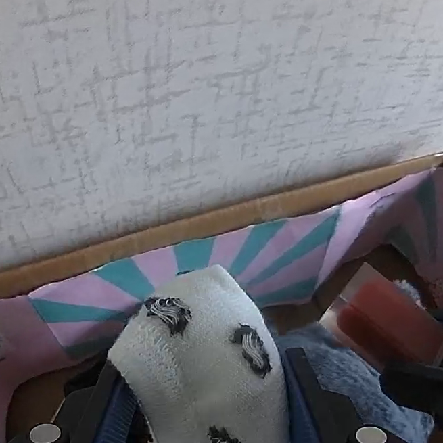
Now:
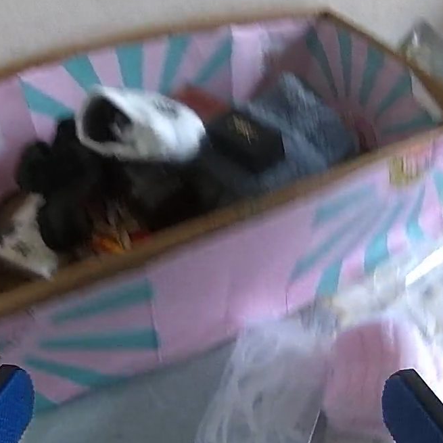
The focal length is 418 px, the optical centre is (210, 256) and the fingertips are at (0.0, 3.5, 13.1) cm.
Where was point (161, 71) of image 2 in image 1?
[233, 259]
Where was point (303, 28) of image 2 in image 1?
[422, 180]
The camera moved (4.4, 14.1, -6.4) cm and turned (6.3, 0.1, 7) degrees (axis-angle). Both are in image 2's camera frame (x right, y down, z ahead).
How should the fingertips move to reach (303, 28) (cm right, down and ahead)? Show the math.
Match in image 1: (422, 180)
Lens distortion: too large to triangulate
Depth ≈ 28.3 cm
Right of the camera ≈ 7.2 cm
Down from the camera ≈ -17.6 cm
Offset = (right, down, depth) − fingertips = (7.2, -17.6, 28.3) − (0.0, 3.5, 13.1) = (7.2, -21.1, 15.2) cm
Between the fingers? no
